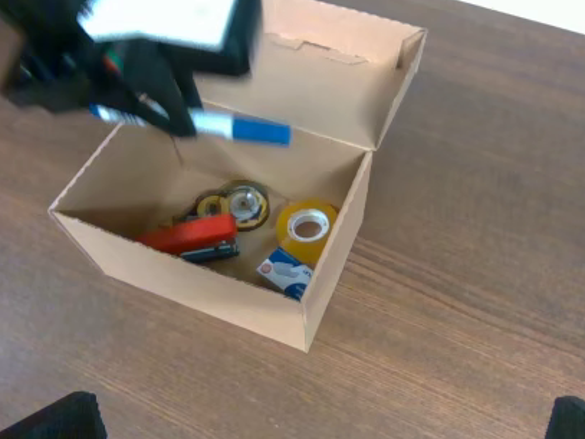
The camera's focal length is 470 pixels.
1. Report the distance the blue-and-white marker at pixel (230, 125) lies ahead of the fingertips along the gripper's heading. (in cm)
24.4cm
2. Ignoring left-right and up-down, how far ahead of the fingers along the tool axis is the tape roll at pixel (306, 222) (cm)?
31.8cm
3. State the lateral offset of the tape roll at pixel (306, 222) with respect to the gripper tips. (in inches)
left: 0.8in
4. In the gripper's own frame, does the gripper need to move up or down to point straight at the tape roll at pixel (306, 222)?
down
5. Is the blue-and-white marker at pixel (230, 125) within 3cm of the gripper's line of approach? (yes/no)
no
